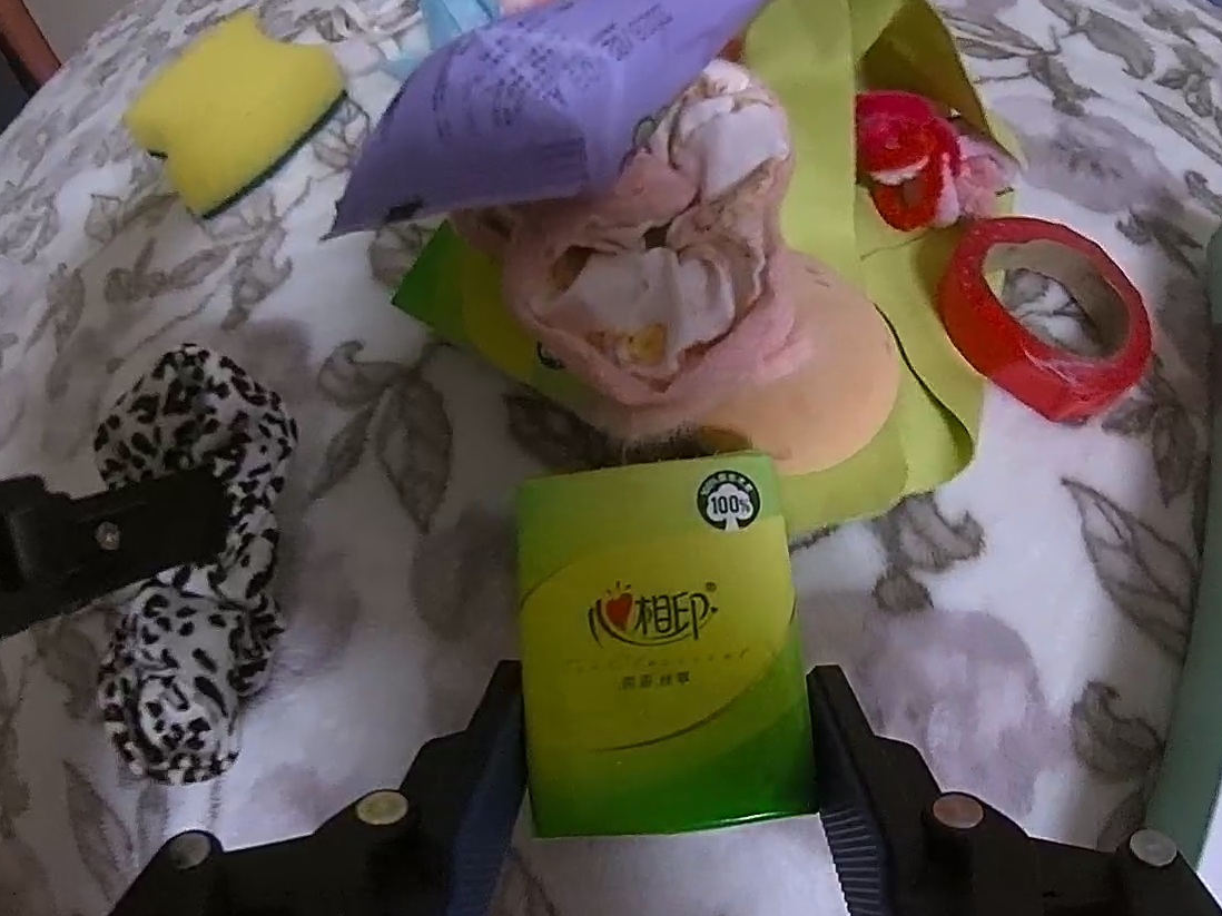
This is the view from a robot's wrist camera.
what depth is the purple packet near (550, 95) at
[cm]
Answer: Seen from the camera, the purple packet near (550, 95) lies at a depth of 9.7 centimeters.
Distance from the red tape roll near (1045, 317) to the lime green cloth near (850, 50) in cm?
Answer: distance from the lime green cloth near (850, 50) to the red tape roll near (1045, 317) is roughly 8.8 centimeters
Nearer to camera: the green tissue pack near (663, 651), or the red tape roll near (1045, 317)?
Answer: From the camera's viewpoint, the closer of the green tissue pack near (663, 651) and the red tape roll near (1045, 317) is the green tissue pack.
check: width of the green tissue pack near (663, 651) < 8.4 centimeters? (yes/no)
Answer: yes
